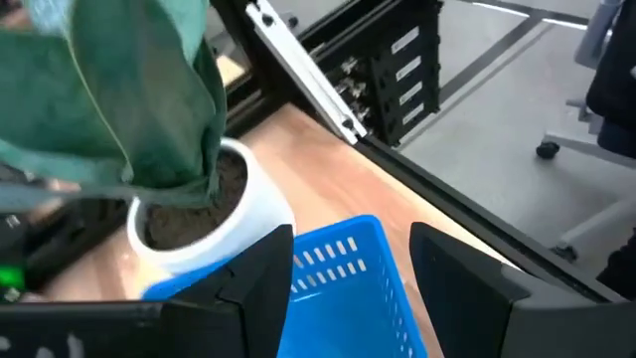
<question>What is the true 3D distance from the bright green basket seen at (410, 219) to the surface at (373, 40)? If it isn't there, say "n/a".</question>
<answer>n/a</answer>
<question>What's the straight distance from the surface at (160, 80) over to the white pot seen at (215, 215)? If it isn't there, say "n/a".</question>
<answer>9.6 centimeters</answer>
